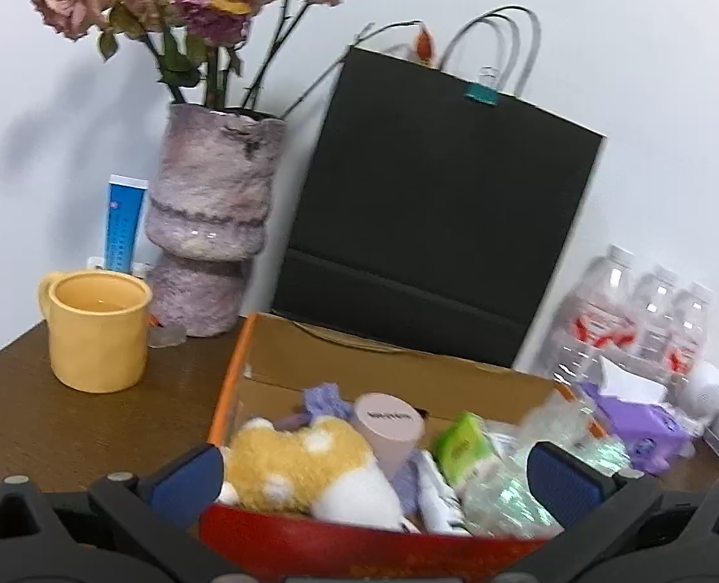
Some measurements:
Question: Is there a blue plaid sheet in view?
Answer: Nope

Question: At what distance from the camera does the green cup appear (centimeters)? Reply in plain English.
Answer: I can't find the green cup in this picture.

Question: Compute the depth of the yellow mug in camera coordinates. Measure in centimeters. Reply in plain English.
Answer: Somewhere near 34.4 centimetres.

